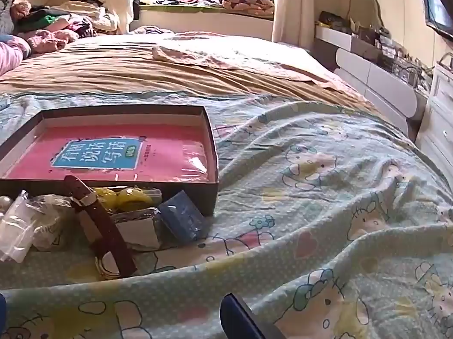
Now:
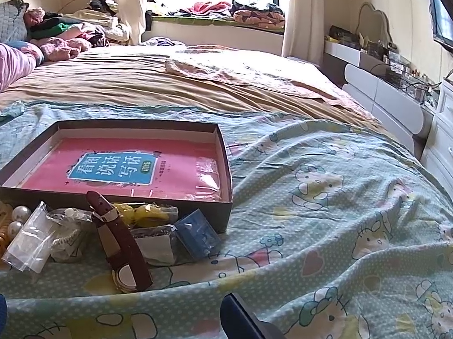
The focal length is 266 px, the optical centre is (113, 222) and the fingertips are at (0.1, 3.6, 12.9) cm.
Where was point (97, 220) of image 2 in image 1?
[76, 205]
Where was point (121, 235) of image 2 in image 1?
[100, 219]
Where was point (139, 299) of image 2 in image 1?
[122, 286]
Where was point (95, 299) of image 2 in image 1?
[76, 287]
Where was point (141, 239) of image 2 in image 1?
[123, 223]
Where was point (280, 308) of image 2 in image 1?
[272, 292]
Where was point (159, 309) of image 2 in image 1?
[143, 295]
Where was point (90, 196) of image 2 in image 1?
[68, 180]
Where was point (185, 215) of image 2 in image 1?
[169, 197]
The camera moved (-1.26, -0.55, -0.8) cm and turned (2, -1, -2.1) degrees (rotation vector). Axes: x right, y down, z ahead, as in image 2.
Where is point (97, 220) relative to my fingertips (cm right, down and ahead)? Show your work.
In image 1: (76, 205)
Lens distortion: small
Without the rotation = (76, 205) rotated by (-2, 1, 2.1) degrees = (81, 213)
Disparity in x = 81 − 97 = -16 px
Pixels from centre = 81 − 113 = -32 px
Depth = (focal length × move right − pixels from centre × move ahead) / disparity = (266 × (-1.26) − (-32) × (-0.8)) / (-16) = (-335.16 − 25.6) / (-16) = -360.76 / (-16) = 22.5 cm
Right of the camera = (x − centre x) × depth / focal length = (97 − 113) × 22.5 / 266 = -1.4 cm
Down from the camera = (y − centre y) × depth / focal length = (220 − 222) × 22.5 / 266 = -0.2 cm
From the fingertips = (right, down, depth) − fingertips = (-1.4, -0.2, 22.5) − (0.1, 3.6, 12.9) = (-1.5, -3.8, 9.6) cm
Between the fingers? no
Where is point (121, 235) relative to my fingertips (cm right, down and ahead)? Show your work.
In image 1: (100, 219)
Lens distortion: small
Without the rotation = (100, 219) rotated by (-2, 1, 2.1) degrees = (105, 228)
Disparity in x = 105 − 121 = -16 px
Pixels from centre = 105 − 113 = -8 px
Depth = (focal length × move right − pixels from centre × move ahead) / disparity = (266 × (-1.26) − (-8) × (-0.8)) / (-16) = (-335.16 − 6.4) / (-16) = -341.56 / (-16) = 21.3 cm
Right of the camera = (x − centre x) × depth / focal length = (121 − 113) × 21.3 / 266 = 0.6 cm
Down from the camera = (y − centre y) × depth / focal length = (235 − 222) × 21.3 / 266 = 1.0 cm
From the fingertips = (right, down, depth) − fingertips = (0.6, 1.0, 21.3) − (0.1, 3.6, 12.9) = (0.5, -2.6, 8.4) cm
Between the fingers? no
